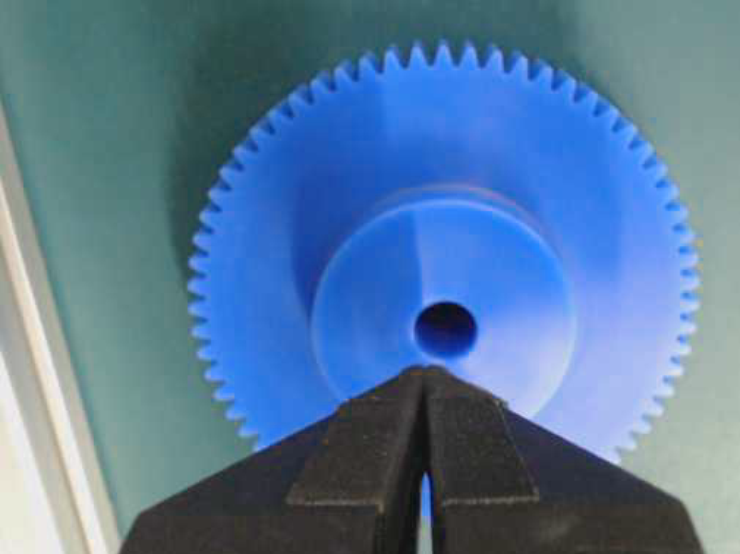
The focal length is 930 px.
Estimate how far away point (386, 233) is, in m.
0.173
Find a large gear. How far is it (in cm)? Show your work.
Pixel: (460, 213)
Endpoints: (196, 240), (695, 254)
Size in the image = sqrt((695 - 196)^2 + (254 - 240)^2) = 499 px
Actual size: about 9.9 cm
Depth = focal length * actual size / size in the image = 930 * 9.9 / 499 = 18.5 cm
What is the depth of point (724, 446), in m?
0.219
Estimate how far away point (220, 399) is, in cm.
19.6
